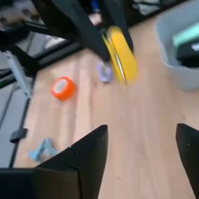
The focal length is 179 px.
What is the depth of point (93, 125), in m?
0.390
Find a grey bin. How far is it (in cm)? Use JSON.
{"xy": [189, 72], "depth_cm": 27.4}
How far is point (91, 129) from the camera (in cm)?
38.7
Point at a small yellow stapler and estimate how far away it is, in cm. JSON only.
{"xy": [121, 55], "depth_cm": 13.2}
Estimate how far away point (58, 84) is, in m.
0.476
